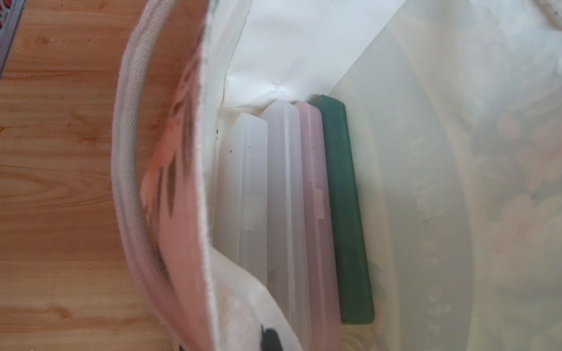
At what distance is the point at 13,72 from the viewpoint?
0.324 meters

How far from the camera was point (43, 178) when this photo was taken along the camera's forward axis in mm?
286

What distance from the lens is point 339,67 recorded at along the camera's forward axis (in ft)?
0.865

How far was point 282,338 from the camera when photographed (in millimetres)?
82

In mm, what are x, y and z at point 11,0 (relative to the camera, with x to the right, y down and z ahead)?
(-391, -239, 398)

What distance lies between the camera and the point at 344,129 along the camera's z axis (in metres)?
0.269

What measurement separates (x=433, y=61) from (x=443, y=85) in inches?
0.63

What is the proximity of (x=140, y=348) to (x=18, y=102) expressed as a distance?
0.284m

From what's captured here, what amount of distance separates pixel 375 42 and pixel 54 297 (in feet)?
1.089

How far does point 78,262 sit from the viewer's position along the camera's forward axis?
10.44 inches

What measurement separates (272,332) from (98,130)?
325mm

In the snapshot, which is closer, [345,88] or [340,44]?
[340,44]

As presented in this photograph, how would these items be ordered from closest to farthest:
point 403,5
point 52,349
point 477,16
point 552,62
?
point 552,62, point 477,16, point 403,5, point 52,349

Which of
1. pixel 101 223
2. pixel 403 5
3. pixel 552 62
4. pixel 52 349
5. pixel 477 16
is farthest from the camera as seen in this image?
pixel 101 223

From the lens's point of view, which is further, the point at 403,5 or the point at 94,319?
the point at 94,319

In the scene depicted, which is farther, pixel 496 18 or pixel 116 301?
pixel 116 301

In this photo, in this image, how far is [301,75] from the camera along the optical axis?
0.269 meters

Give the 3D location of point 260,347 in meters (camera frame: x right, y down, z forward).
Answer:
(-0.005, 0.038, 0.073)

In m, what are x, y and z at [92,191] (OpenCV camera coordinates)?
(-0.192, 0.015, 0.293)

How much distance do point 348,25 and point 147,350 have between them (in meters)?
0.289

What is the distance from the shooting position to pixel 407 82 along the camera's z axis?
0.228 metres

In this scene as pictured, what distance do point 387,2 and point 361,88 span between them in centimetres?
6.6

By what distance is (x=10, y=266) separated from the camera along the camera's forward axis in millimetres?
250
